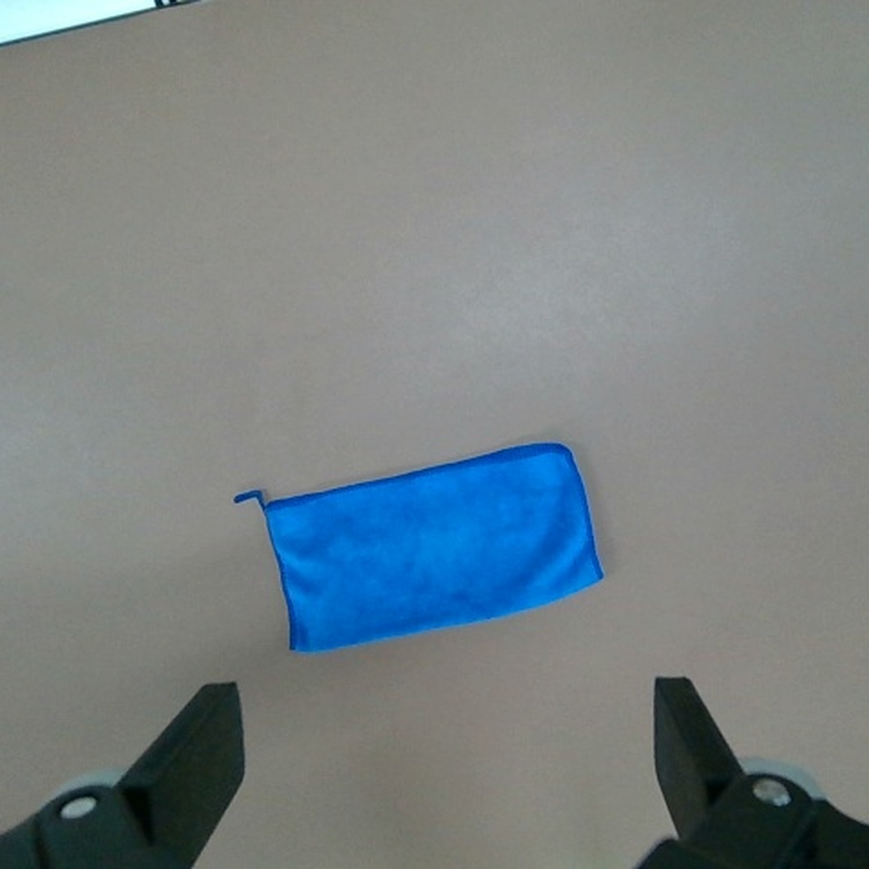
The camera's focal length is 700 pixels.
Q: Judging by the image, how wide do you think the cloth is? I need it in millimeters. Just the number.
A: 147
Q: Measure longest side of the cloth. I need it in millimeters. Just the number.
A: 291
